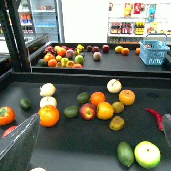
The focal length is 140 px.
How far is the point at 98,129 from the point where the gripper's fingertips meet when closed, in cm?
56.7

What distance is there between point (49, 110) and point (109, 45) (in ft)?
4.080

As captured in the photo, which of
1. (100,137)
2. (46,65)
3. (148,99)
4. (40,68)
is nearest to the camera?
(100,137)

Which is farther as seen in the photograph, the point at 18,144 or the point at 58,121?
the point at 58,121

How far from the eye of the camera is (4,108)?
67.9 centimetres

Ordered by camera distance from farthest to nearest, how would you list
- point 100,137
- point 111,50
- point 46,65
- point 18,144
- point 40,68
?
point 111,50
point 46,65
point 40,68
point 100,137
point 18,144

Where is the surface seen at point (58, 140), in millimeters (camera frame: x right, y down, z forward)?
(-115, 233, 595)

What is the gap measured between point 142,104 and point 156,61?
0.605m

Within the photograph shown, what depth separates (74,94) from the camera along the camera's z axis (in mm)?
906

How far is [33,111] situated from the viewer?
766 mm

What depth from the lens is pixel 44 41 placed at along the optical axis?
1.650 m

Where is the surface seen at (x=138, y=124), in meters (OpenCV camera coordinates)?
(0.246, 0.183, 0.651)

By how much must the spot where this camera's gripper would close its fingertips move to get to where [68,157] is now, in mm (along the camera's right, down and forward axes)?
(-73, 249, 428)

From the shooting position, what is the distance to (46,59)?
1.289 m

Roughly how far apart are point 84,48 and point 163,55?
840 millimetres

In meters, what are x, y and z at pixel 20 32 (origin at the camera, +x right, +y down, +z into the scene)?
(-0.427, -0.352, 0.942)

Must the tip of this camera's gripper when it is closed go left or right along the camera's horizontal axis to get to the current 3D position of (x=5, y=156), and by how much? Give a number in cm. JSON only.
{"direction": "left", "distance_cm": 4.7}

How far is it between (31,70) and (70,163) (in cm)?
74.0

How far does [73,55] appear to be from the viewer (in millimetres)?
1444

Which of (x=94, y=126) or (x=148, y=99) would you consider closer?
(x=94, y=126)

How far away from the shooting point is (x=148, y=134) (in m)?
0.599

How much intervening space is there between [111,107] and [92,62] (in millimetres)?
713

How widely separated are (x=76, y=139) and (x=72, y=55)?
3.223 feet

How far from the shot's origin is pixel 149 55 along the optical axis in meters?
1.177

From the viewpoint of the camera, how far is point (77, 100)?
2.746ft

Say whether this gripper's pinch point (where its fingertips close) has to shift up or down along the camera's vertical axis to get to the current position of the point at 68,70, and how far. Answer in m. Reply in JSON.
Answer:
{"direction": "up", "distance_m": 0.137}
